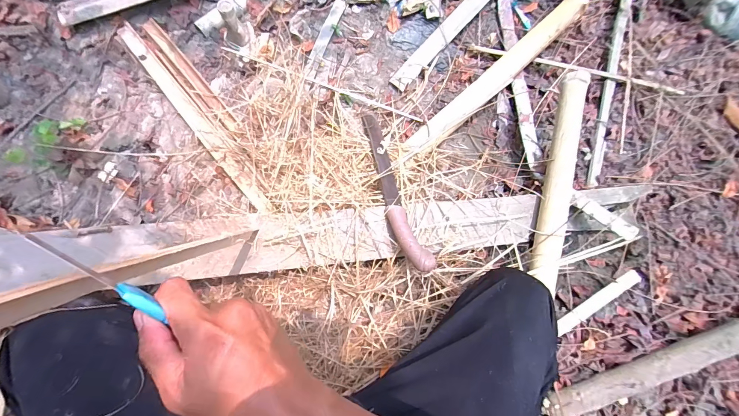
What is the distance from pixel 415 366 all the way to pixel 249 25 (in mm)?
871

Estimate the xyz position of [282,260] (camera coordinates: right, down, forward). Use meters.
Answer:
(-0.155, 0.093, 0.568)

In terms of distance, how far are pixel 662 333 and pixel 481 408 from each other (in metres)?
0.502

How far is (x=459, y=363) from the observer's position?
0.409 metres

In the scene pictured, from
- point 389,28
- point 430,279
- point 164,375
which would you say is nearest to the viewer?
point 164,375

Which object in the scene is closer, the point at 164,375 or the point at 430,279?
the point at 164,375

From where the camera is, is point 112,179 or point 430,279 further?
point 112,179

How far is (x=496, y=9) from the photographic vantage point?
0.839 m

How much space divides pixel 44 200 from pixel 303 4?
78.8cm

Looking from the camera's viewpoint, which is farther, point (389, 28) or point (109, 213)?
point (389, 28)

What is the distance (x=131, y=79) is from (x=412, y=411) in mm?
946

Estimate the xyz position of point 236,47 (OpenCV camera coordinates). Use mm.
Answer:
(-343, -414, 821)

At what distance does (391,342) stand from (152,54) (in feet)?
2.924

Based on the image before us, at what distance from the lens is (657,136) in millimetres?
764

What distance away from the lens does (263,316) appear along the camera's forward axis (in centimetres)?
23.1

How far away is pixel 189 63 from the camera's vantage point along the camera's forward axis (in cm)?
79.9

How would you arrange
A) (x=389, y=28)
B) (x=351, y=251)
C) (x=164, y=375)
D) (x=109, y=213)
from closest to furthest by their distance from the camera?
(x=164, y=375)
(x=351, y=251)
(x=109, y=213)
(x=389, y=28)

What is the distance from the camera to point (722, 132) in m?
0.807

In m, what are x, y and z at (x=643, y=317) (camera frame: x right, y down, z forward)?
(0.546, 0.218, 0.634)

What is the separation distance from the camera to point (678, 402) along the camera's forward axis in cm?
62.0

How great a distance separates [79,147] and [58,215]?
0.161m

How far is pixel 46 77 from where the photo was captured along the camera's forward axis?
783mm

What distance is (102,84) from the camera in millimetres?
791
